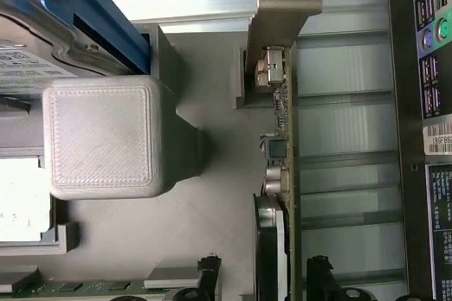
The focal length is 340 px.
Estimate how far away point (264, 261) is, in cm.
14.3
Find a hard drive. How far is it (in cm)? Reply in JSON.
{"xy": [19, 64], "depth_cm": 13.3}
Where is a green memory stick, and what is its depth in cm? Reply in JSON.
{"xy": [63, 284], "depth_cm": 20.8}
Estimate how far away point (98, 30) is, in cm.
11.9
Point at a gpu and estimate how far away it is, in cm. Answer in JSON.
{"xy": [274, 211], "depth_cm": 14.7}
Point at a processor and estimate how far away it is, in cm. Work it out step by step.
Position in the image: (10, 201)
Opposite edges: (13, 158), (17, 242)
Size in the image = √((17 − 13)² + (242 − 158)²) = 84 px
True size ≈ 5.0 cm
Distance = focal length × true size / size in the image = 340 × 5.0 / 84 = 20.2 cm
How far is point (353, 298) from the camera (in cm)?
10.2
